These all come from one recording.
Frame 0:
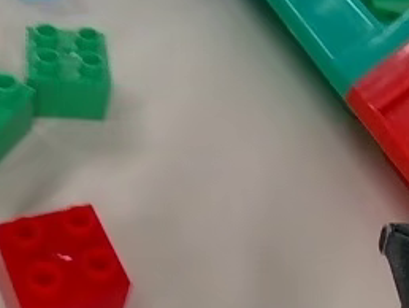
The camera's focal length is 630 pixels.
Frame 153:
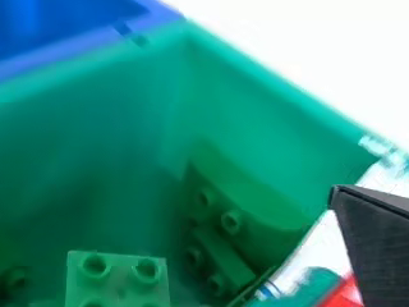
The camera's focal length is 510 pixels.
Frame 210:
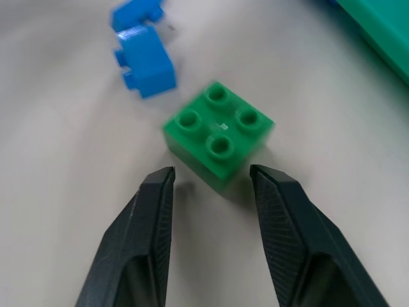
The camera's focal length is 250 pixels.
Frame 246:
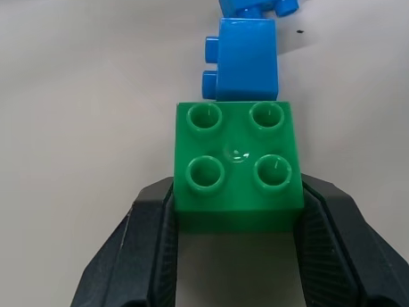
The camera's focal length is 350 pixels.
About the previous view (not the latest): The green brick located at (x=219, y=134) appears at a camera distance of 9.0 centimetres.
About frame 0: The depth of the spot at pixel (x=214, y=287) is 20.1 centimetres.
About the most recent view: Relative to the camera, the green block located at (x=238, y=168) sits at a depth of 8.3 centimetres.
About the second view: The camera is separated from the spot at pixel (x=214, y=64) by 21.1 centimetres.
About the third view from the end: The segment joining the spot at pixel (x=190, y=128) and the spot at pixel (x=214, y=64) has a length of 3.0 centimetres.
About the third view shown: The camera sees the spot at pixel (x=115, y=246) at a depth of 6.1 centimetres.
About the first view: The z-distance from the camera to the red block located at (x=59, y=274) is 16.6 centimetres.
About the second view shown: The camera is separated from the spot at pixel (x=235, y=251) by 20.7 centimetres.
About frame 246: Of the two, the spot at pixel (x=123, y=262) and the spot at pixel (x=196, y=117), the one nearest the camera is the spot at pixel (x=123, y=262).
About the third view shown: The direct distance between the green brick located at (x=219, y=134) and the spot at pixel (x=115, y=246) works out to 4.9 centimetres.
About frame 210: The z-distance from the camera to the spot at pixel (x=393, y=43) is 10.8 centimetres.
